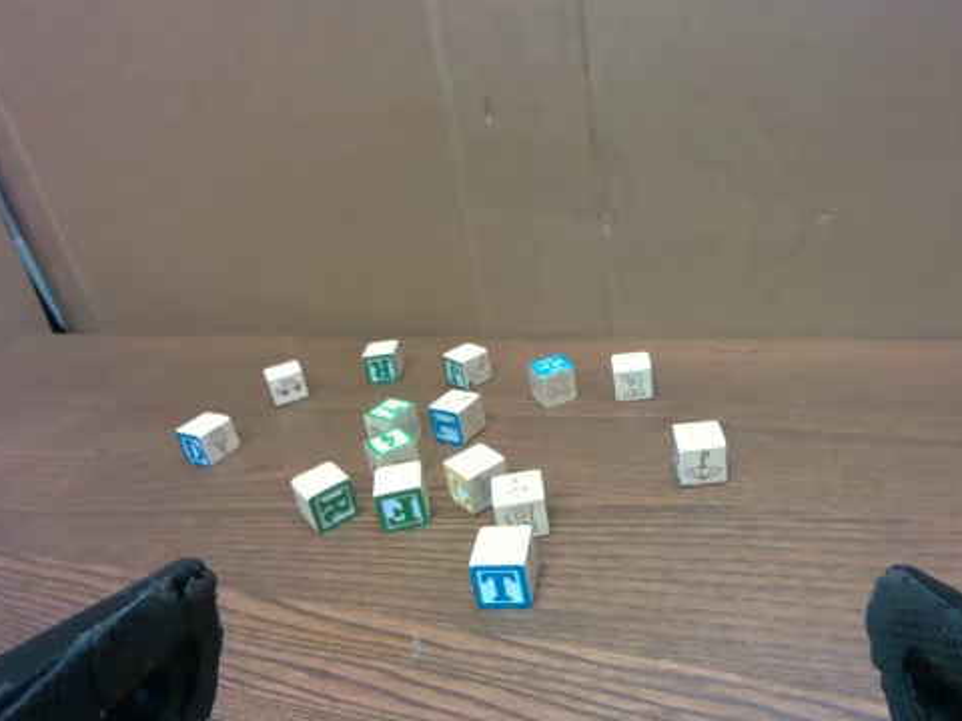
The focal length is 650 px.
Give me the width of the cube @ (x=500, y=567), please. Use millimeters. Around 35 millimetres
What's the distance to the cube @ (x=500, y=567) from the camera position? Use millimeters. Around 331 millimetres
